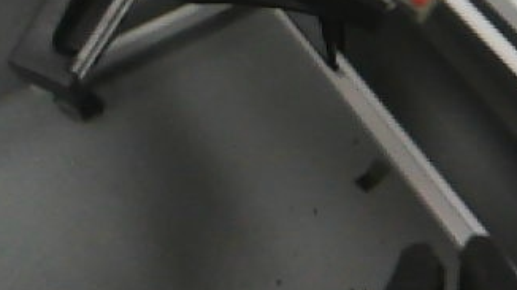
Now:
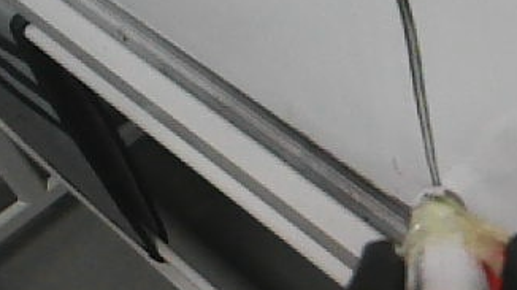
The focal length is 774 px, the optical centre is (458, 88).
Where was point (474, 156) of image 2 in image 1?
out of view
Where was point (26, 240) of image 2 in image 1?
[193, 35]
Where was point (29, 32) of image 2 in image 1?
out of view
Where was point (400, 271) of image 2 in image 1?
on the gripper
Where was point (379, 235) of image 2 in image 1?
out of view
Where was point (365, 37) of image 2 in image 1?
out of view
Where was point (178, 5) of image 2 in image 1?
out of view
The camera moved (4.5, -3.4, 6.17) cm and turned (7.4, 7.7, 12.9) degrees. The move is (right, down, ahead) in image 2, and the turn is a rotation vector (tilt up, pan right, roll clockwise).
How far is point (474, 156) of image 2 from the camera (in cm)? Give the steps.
Same point in image 1: out of view, so can't triangulate
Estimated depth ≈ 19.9 cm
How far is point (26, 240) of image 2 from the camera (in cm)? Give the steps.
Same point in image 1: (193, 35)
Lens distortion: too large to triangulate
Estimated depth ≈ 124.5 cm
